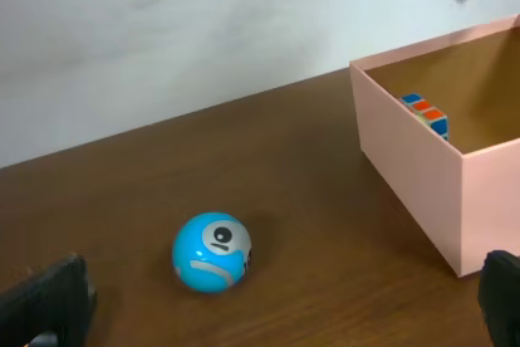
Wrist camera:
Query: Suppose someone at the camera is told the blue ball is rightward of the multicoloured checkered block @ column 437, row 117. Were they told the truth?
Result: No.
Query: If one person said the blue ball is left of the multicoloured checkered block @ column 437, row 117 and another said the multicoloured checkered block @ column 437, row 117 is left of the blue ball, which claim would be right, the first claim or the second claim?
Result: The first claim.
